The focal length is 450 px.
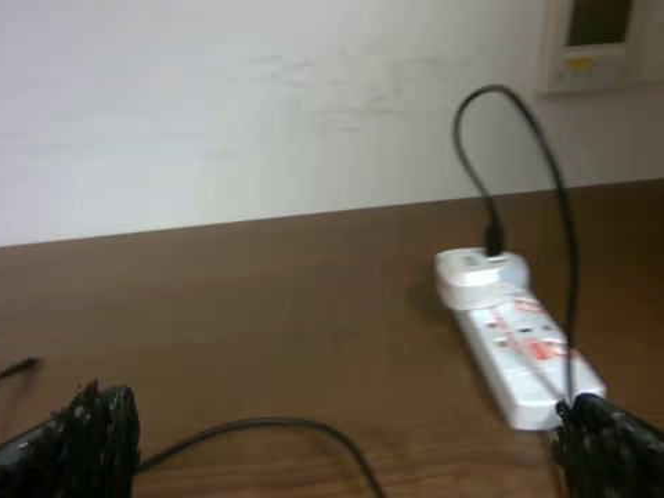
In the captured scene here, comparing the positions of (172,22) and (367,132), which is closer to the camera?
(172,22)

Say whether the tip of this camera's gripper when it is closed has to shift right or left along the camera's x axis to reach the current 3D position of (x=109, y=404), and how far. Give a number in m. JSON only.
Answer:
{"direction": "left", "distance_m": 0.047}

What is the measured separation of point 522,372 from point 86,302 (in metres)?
0.425

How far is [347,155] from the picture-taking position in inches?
23.62

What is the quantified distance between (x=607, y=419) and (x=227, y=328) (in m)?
0.371

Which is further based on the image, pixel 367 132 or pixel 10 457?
pixel 367 132

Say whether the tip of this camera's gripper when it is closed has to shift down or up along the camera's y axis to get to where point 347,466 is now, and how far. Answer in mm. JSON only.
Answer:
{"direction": "down", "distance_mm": 102}

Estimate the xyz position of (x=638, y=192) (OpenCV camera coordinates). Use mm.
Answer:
(436, -80, 611)

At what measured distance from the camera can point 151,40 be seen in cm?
52.0

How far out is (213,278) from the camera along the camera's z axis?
499 millimetres

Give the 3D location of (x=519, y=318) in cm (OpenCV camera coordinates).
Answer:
(15.1, 5.6, 35.2)

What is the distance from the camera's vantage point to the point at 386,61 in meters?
0.547

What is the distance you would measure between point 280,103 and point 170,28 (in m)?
0.144

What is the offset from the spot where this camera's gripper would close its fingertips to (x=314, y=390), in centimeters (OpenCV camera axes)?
(-1.7, 7.2, 24.4)

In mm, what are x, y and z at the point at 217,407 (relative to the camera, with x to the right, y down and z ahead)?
(-83, 116, 334)

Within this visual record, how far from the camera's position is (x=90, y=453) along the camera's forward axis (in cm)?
8.0

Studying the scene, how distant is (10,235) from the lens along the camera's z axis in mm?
619

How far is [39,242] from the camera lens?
2.054 ft

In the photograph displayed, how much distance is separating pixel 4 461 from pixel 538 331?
34.0 cm

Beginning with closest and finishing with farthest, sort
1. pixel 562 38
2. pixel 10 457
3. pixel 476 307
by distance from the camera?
pixel 10 457, pixel 476 307, pixel 562 38

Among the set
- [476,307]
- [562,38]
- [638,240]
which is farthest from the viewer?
[562,38]

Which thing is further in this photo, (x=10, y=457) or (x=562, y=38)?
(x=562, y=38)

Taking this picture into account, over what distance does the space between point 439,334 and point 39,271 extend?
471mm

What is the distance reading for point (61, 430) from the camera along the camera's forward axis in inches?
2.93

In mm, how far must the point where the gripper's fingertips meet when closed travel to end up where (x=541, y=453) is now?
239

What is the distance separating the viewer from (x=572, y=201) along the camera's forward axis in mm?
605

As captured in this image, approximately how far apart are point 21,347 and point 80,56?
327 millimetres
